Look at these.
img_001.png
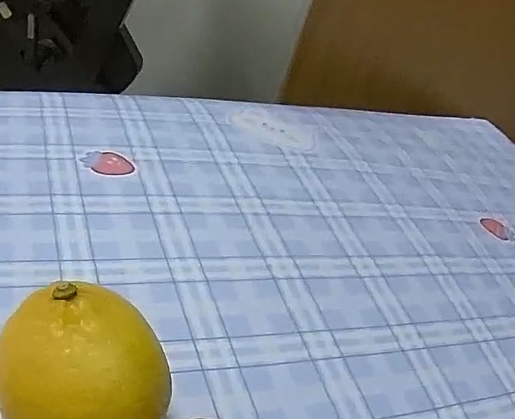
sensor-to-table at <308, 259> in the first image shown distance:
31 cm
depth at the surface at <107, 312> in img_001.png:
16 cm
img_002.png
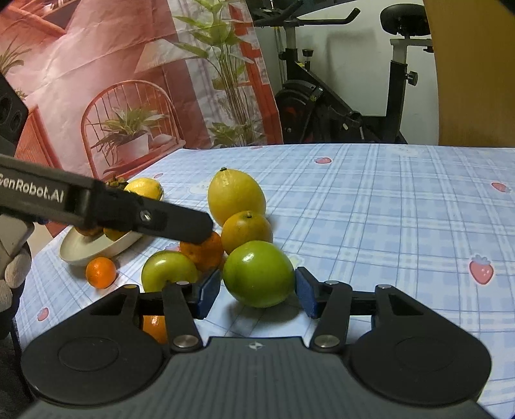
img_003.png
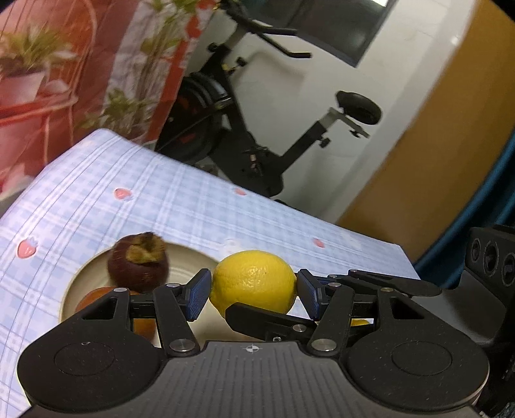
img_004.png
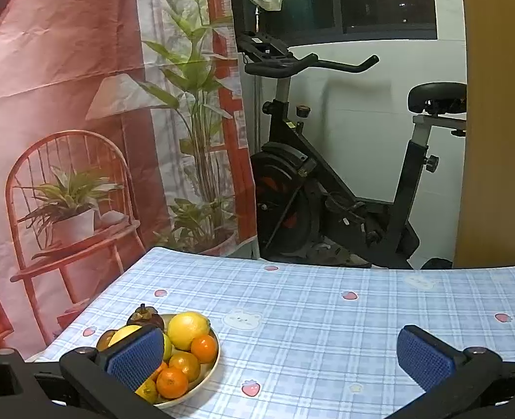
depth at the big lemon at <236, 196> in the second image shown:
22 cm
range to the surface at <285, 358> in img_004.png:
48 cm
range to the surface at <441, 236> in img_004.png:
136 cm
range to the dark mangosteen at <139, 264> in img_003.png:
17 cm
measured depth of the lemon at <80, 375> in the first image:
15 cm
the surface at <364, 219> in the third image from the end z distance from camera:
22 cm
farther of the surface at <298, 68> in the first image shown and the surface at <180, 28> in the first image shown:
The surface at <180, 28> in the first image shown
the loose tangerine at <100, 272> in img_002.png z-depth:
21 cm
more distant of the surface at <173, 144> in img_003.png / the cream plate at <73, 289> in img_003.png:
The surface at <173, 144> in img_003.png
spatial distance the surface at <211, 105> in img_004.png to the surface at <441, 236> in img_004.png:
103 cm
